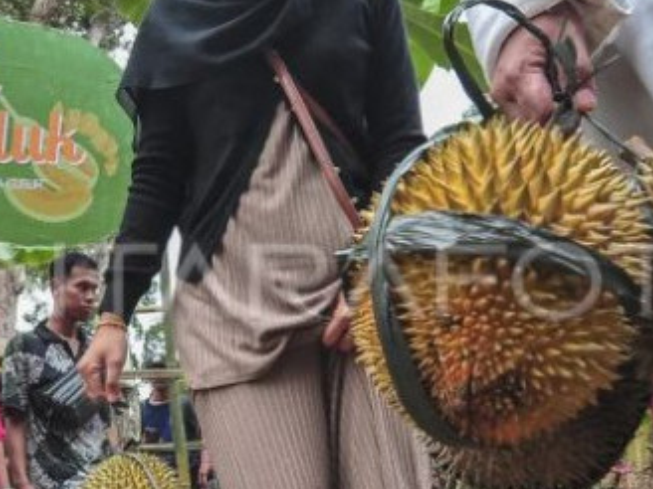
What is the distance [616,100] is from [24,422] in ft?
12.7

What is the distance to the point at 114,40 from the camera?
1759 cm

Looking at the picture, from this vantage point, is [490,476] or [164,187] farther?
[164,187]

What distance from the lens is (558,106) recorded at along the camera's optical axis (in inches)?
48.4

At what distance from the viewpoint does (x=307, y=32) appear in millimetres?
2268

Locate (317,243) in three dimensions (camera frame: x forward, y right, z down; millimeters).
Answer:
(2144, -17, -1)

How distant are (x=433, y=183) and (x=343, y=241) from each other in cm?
108

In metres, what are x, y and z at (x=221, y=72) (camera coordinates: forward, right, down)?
(2.23, -0.21, -0.34)

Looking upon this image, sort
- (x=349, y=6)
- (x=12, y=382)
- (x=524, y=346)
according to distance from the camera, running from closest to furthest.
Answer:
1. (x=524, y=346)
2. (x=349, y=6)
3. (x=12, y=382)

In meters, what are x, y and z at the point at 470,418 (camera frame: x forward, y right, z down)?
(1.05, 0.14, 0.17)

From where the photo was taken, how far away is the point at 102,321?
2.37 m

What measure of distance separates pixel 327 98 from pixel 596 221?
130 cm

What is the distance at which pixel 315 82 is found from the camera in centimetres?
224

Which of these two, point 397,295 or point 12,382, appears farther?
point 12,382

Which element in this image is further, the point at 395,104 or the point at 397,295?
the point at 395,104

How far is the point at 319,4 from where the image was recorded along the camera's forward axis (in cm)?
230

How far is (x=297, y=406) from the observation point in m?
2.04

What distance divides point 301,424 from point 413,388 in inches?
39.7

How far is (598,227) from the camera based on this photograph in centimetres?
100

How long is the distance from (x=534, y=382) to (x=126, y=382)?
16.0 feet

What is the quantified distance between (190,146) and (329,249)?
1.37 ft

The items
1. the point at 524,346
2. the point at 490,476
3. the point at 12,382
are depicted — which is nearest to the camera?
the point at 524,346

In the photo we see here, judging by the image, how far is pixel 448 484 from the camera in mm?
5416
